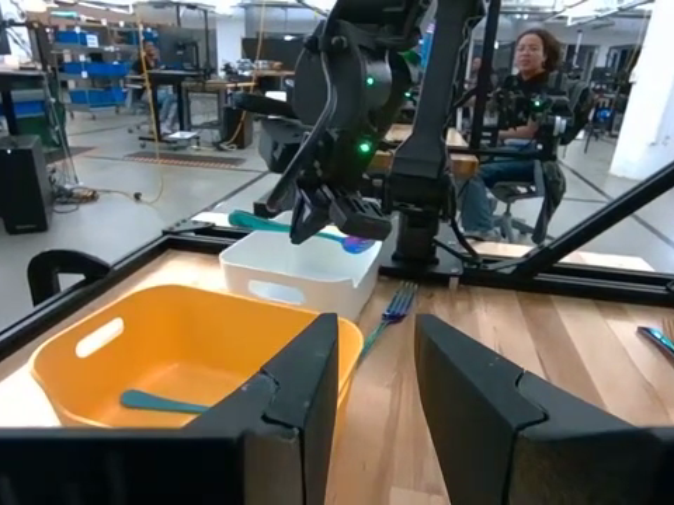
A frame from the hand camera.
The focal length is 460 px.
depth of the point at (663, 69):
3.486 m.
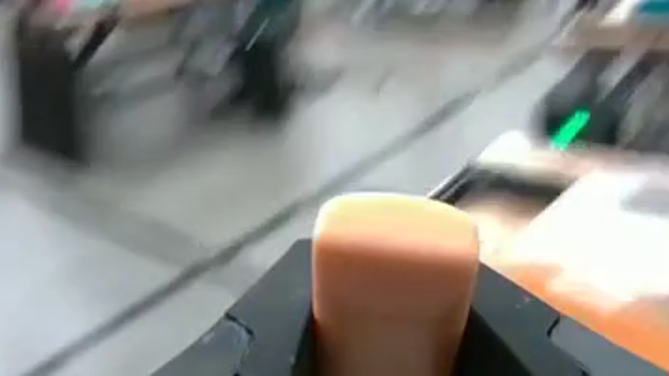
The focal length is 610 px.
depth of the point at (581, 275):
0.504 m.
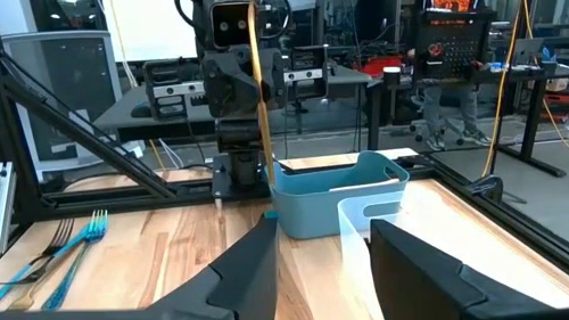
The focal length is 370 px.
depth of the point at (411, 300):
0.075 m.
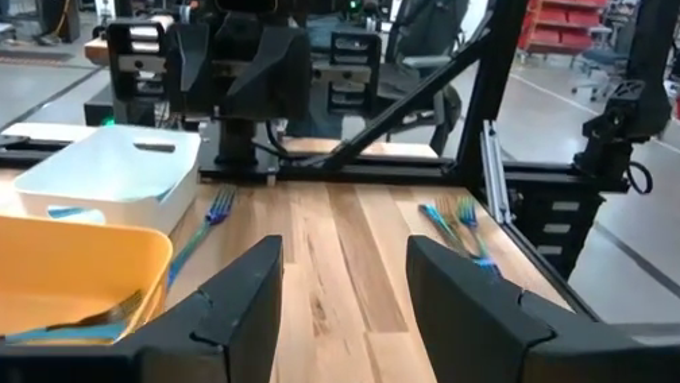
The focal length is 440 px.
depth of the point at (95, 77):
3.821 m.
